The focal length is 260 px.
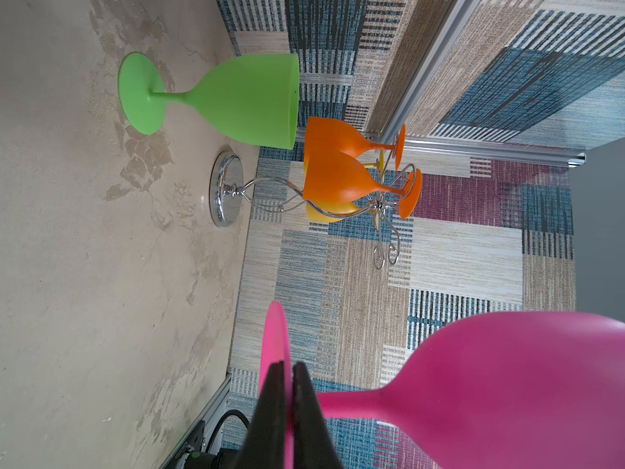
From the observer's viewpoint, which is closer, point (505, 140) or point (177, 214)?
point (177, 214)

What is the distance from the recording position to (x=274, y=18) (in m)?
0.481

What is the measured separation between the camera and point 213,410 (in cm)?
66.4

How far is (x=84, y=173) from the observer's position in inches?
8.25

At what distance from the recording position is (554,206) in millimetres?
836

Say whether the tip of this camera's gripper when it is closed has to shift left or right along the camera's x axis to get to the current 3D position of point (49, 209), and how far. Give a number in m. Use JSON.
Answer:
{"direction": "left", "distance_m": 0.193}

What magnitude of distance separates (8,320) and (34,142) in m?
0.118

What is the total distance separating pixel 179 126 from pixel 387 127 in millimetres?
537

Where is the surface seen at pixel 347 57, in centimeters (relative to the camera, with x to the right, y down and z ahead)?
(7.3, -35.6, 56.3)

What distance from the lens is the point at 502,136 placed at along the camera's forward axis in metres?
0.790

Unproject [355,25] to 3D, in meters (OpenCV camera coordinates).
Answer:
(0.077, -0.365, 0.490)

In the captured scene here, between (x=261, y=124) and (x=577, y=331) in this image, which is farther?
(x=261, y=124)

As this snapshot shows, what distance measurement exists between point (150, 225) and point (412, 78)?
21.15 inches

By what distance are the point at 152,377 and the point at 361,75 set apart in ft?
2.244

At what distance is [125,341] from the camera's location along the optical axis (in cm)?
29.0

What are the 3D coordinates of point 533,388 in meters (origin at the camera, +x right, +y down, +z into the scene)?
(0.082, 0.054, 0.108)

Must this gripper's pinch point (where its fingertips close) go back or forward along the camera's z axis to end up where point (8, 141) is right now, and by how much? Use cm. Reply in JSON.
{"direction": "forward", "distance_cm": 5.5}

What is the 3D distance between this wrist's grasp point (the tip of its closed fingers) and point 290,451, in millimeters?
28

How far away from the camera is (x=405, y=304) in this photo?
80.7 cm

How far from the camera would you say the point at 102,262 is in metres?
0.240

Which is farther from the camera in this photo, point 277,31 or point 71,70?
point 277,31

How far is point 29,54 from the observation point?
0.156 metres

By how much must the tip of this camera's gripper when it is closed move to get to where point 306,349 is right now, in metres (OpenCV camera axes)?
(-0.014, 0.275, 0.706)

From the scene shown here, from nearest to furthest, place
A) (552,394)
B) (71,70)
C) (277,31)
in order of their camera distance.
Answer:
(552,394)
(71,70)
(277,31)

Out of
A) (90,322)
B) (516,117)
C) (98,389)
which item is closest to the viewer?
(90,322)

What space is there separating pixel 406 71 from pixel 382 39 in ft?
0.329

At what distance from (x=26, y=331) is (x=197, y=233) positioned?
0.892ft
